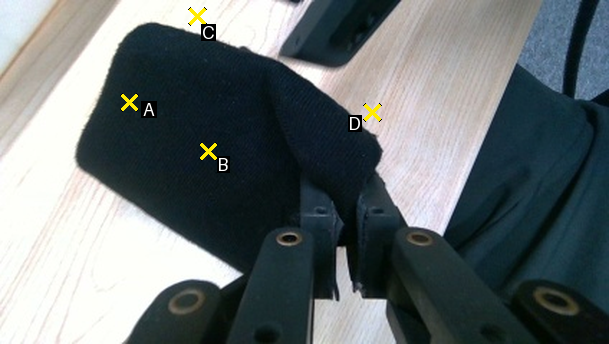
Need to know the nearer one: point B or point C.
point B
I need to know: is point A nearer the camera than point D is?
yep
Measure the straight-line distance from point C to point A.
~9.0 centimeters
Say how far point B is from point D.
~8.9 centimeters
